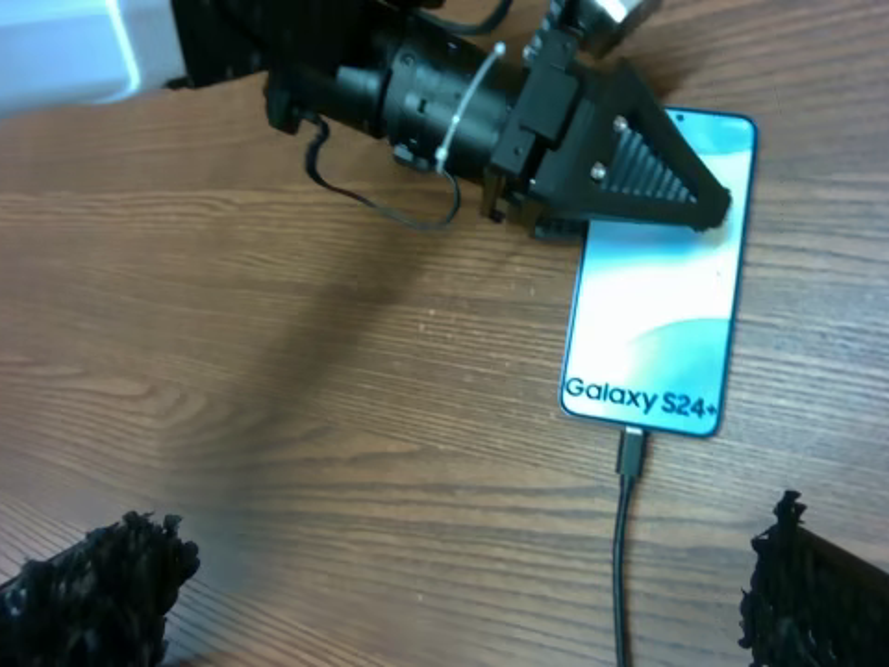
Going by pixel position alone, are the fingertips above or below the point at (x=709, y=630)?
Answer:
above
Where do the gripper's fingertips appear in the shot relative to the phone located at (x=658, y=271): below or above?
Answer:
below
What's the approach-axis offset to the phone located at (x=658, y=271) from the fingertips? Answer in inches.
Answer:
9 in
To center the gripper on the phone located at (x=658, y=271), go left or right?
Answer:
right
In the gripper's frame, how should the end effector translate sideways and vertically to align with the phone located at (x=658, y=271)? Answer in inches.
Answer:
right by 4 in / down by 1 in
